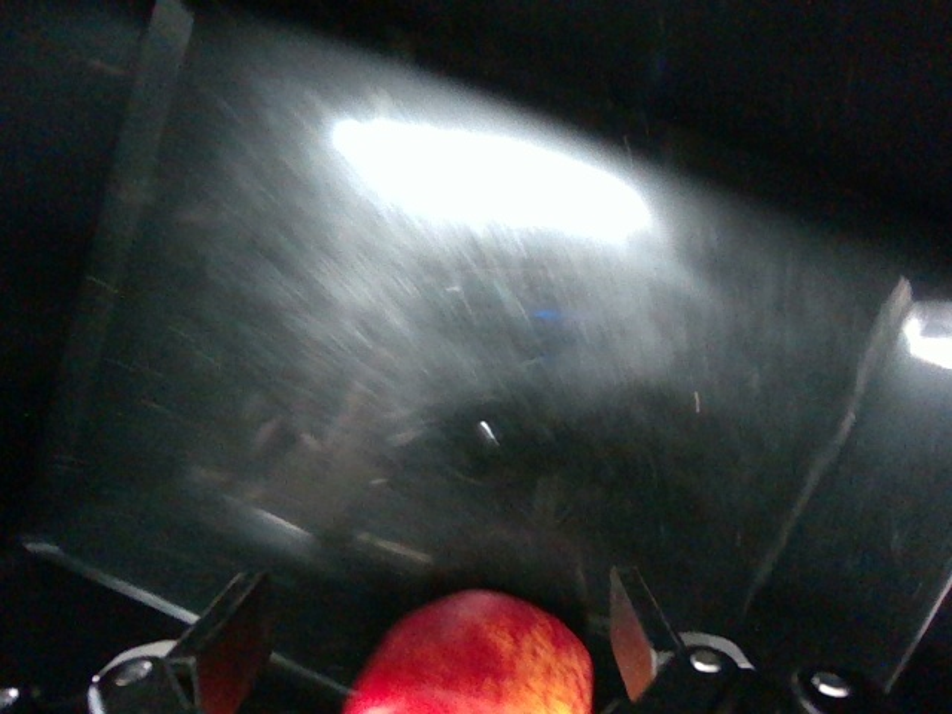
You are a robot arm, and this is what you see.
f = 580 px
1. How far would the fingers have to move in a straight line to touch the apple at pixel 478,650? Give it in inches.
0.8 in
